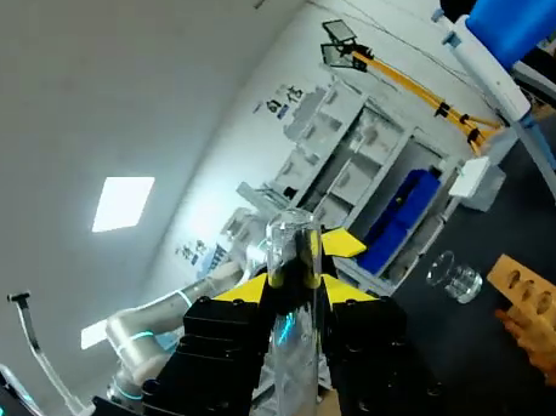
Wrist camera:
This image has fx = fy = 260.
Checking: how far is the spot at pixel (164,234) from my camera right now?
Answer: 3.12 m
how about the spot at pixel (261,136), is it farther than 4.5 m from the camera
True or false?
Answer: false
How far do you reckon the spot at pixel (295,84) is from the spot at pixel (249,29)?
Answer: 0.73 m
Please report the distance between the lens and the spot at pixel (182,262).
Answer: 3.05 m
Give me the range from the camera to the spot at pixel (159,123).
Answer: 1.98 m
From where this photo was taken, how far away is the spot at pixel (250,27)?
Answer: 1.96 m
